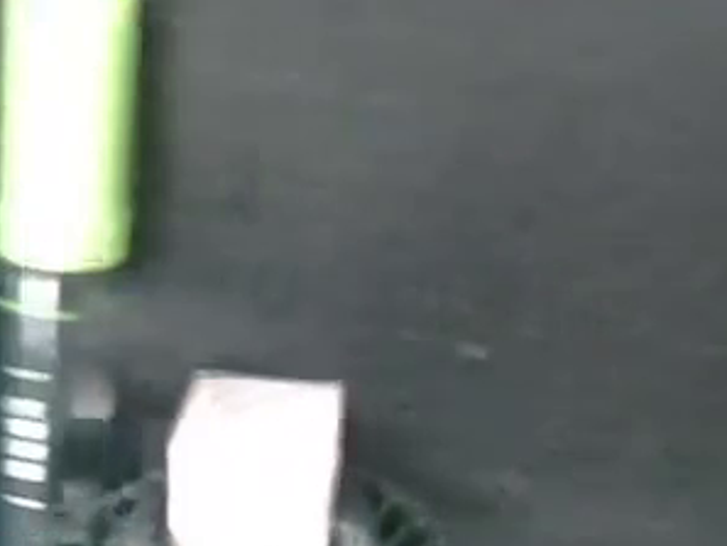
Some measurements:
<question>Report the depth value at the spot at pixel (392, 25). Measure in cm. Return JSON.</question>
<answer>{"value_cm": 10.7}</answer>
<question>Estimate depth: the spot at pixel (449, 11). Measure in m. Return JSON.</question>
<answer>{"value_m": 0.106}</answer>
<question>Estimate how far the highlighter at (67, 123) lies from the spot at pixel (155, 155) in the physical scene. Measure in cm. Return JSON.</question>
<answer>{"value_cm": 0.9}</answer>
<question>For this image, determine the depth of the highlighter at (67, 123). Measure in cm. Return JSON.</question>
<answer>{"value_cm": 10.7}</answer>
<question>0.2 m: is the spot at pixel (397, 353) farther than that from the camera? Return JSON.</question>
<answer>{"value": false}</answer>
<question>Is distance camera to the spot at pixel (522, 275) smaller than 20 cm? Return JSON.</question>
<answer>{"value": true}</answer>
